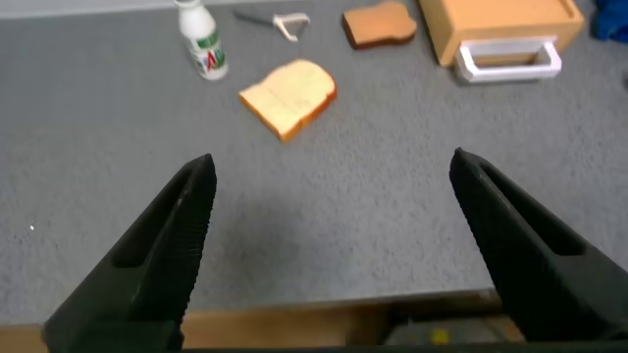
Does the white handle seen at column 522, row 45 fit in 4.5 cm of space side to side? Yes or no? no
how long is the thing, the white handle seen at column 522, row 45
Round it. 15 cm end to end.
